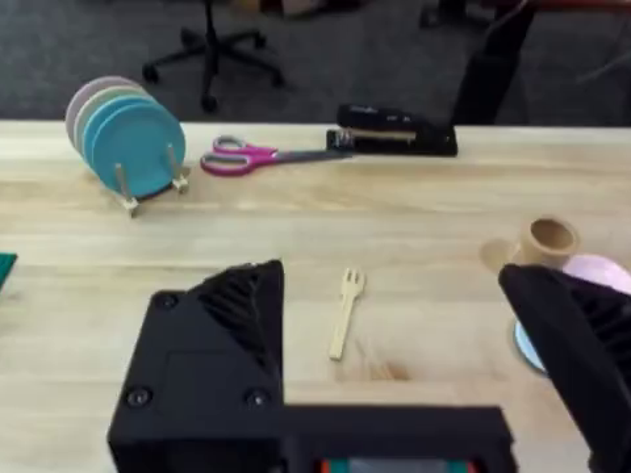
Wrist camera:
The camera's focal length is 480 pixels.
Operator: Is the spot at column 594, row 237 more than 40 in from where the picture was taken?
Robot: no
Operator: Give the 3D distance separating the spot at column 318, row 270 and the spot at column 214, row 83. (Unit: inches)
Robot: 77.9
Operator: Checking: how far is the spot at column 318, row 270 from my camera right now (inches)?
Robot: 21.4
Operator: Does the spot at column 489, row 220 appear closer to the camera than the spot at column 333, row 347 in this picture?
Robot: no
